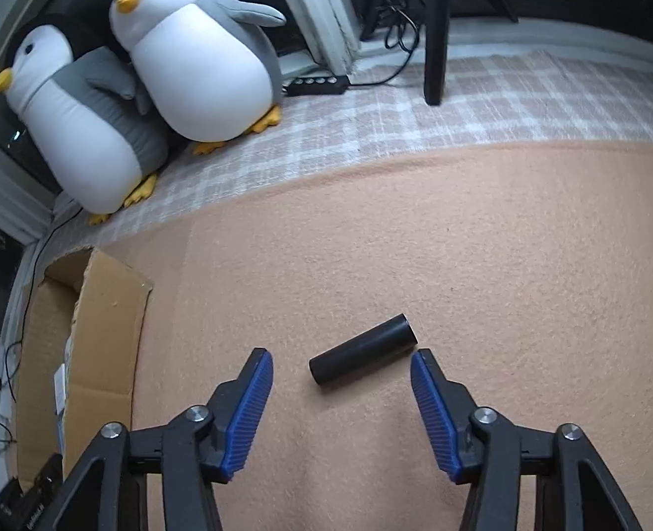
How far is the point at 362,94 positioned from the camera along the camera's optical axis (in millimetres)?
250

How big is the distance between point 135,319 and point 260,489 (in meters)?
0.158

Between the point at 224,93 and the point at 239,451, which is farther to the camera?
the point at 224,93

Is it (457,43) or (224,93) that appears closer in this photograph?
(224,93)

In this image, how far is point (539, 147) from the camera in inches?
6.50

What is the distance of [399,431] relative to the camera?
0.417 feet

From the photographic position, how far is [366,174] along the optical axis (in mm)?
202

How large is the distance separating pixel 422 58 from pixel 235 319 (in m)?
0.299

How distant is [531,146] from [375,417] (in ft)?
0.657

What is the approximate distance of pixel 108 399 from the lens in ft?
0.536

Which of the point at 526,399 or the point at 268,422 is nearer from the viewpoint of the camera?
the point at 526,399

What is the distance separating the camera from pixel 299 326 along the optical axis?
0.556ft

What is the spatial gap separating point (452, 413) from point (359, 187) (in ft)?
0.517

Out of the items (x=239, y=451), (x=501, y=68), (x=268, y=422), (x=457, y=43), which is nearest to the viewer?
(x=239, y=451)

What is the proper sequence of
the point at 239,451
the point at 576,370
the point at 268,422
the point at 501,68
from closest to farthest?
1. the point at 239,451
2. the point at 576,370
3. the point at 268,422
4. the point at 501,68

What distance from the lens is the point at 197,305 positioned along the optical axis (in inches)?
8.00

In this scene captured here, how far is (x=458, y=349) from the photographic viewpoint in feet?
0.443

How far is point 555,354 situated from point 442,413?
90 millimetres

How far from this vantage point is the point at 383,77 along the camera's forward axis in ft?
0.824

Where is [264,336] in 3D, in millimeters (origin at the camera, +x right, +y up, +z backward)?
(-37, -41, -174)

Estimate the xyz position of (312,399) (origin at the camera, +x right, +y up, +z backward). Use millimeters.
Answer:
(-8, -69, -149)

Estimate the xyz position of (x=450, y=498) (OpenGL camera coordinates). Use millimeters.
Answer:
(57, -108, -103)

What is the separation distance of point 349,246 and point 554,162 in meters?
0.153
